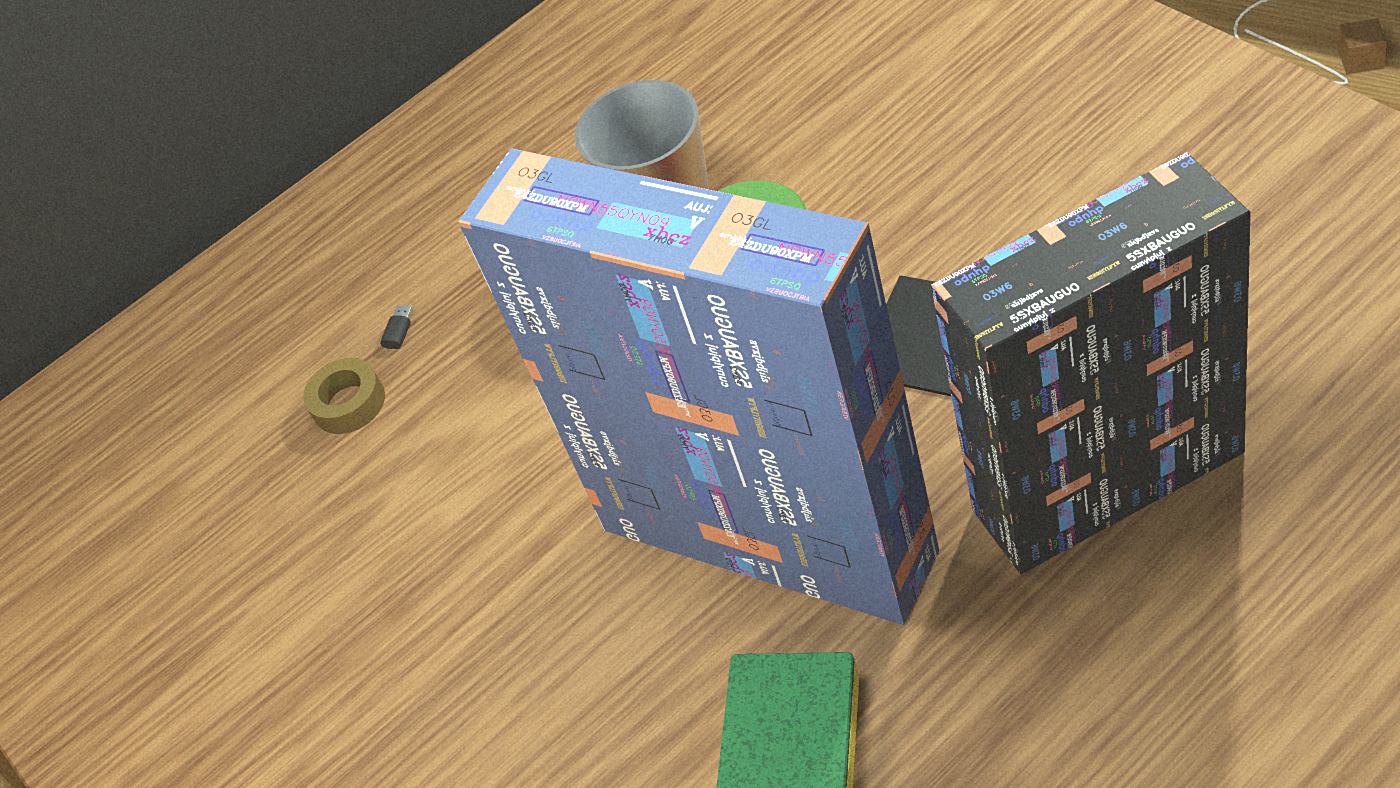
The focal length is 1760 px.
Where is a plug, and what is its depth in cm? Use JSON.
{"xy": [397, 328], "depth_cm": 128.7}
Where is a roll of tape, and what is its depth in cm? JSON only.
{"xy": [351, 409], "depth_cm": 123.4}
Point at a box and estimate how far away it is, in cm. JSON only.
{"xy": [715, 374], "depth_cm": 92.1}
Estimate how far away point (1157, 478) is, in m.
1.046
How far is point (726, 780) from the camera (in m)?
0.985
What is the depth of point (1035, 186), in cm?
124.6
